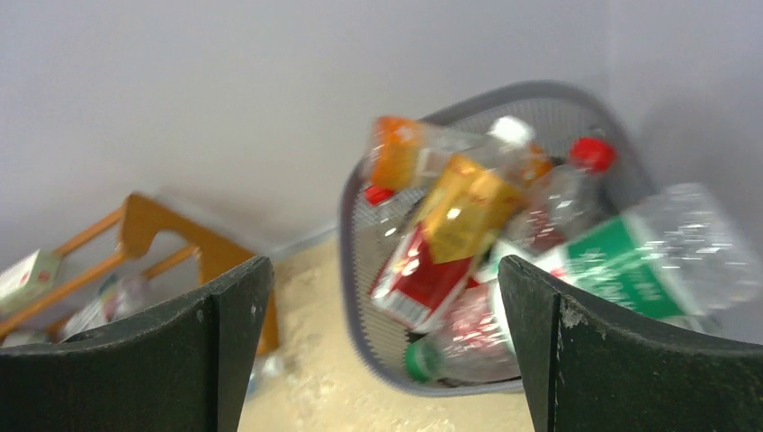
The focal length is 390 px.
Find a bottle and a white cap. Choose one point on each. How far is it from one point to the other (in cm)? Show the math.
Bottle: pixel (562, 211), depth ≈ 31.7 cm
White cap: pixel (512, 130), depth ≈ 29.8 cm
Difference across the image ≈ 7.8 cm
Depth difference = 31.7 - 29.8 = 1.9 cm
Straight-line distance = √(difference across the image² + depth difference²) = √(7.8² + 1.9²) = 8.0 cm
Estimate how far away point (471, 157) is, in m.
0.300
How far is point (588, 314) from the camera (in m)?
0.087
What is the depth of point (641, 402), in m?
0.066
